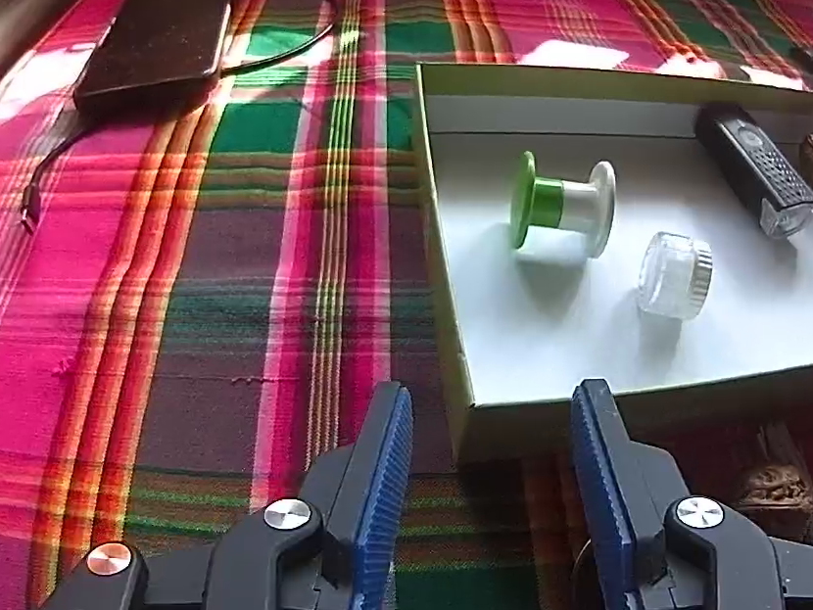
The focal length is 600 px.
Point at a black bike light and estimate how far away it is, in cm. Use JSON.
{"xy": [759, 167], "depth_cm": 23.5}
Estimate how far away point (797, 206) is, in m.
0.22
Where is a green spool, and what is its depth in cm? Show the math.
Position in the image: (558, 207)
Endpoints: (512, 199), (613, 212)
Size in the image = √((613 - 512)² + (212 - 199)²) = 102 px
Real size ≈ 3.4 cm
Depth = focal length × real size / size in the image = 600 × 3.4 / 102 = 20.0 cm
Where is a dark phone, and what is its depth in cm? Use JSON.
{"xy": [162, 40], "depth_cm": 26.8}
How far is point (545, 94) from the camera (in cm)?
24.7
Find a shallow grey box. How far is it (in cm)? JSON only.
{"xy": [784, 378], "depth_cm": 15.4}
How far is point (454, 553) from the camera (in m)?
0.14
